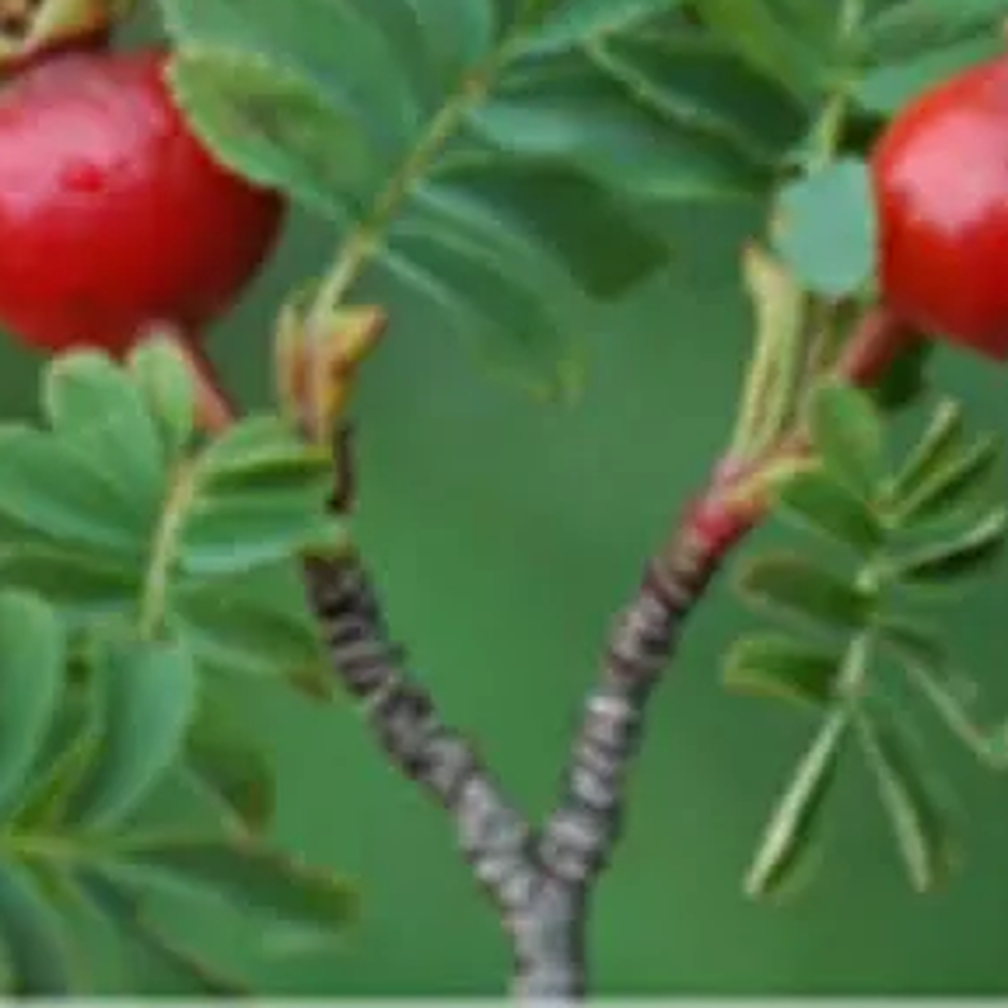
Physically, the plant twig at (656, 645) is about 0.03 meters in length.
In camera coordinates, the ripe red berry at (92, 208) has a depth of 0.27 meters.
